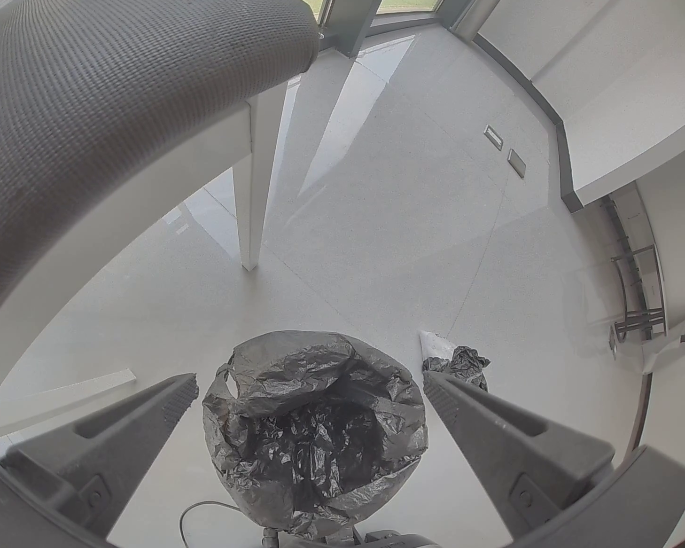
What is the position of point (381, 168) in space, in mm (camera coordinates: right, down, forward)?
(116, -295, 659)

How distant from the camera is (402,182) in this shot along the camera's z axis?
676 mm

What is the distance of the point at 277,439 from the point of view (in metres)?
0.25

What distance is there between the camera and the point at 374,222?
607mm

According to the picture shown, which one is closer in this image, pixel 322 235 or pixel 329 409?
pixel 329 409

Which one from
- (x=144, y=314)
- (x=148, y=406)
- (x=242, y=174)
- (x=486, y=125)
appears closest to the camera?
(x=148, y=406)

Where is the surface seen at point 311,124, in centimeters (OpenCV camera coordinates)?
(-7.7, -42.0, 61.1)

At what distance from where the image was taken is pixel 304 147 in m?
0.58

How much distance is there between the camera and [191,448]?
35.5cm

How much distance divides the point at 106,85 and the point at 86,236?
7.0 cm

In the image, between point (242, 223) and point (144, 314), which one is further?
point (144, 314)

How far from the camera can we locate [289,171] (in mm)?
554

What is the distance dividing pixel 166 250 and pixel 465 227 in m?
0.82

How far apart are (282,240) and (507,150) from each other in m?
1.19

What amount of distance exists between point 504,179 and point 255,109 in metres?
1.13

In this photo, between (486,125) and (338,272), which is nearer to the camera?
(338,272)

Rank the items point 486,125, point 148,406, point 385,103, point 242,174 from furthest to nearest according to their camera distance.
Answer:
point 486,125 → point 385,103 → point 242,174 → point 148,406

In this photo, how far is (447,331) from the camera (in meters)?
0.62

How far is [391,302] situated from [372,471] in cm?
36.8

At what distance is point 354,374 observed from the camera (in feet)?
0.93

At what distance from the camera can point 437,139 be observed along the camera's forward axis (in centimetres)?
79.6

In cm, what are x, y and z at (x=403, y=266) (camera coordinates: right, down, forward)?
(15.2, -1.7, 61.0)

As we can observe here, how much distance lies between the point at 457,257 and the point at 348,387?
54.3 cm
